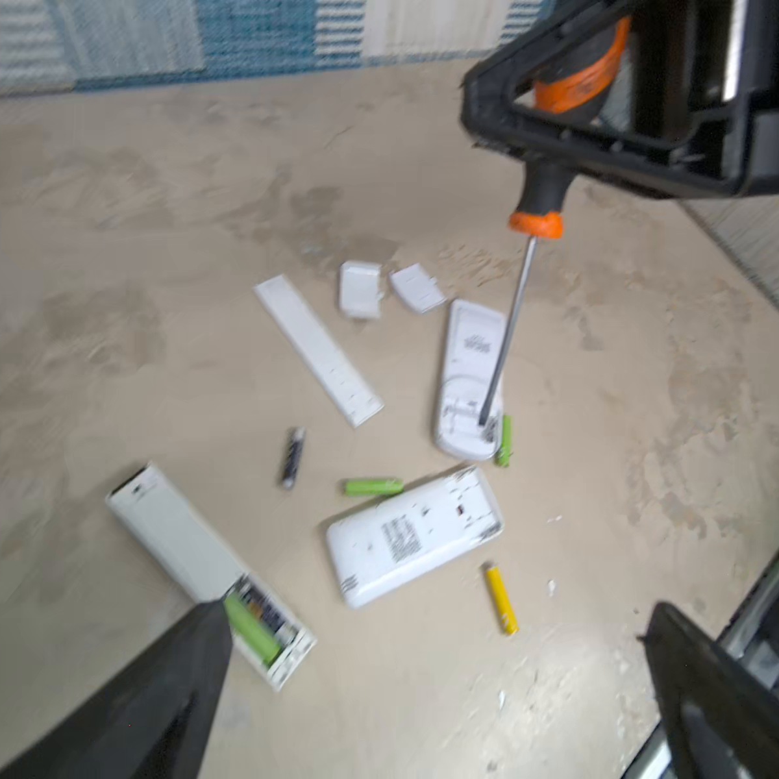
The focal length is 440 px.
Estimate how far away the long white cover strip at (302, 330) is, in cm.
38.6
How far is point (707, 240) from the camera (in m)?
0.624
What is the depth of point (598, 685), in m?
0.313
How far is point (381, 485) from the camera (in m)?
0.326
